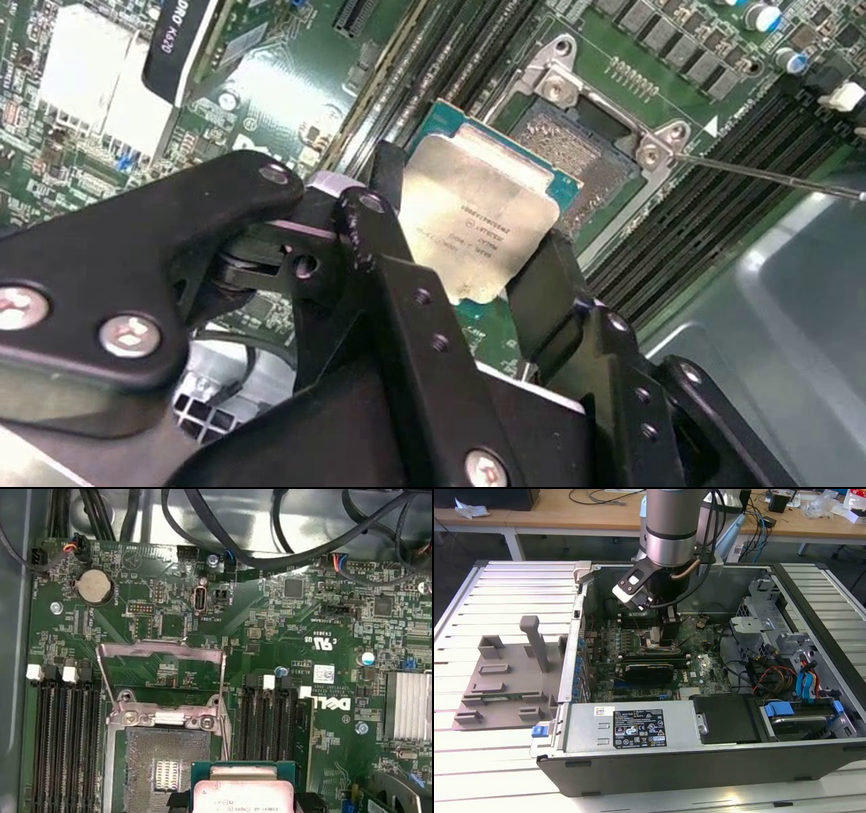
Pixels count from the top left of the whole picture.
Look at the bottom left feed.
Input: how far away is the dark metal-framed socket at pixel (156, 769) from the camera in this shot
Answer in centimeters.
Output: 21.4 centimeters
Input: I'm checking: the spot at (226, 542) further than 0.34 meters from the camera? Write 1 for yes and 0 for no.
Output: 0
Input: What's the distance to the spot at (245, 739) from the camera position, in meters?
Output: 0.217 meters
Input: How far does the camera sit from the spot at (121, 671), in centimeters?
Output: 22.1 centimeters
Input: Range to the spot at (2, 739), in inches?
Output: 8.0 inches
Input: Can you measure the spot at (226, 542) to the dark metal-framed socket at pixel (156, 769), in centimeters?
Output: 14.0 centimeters
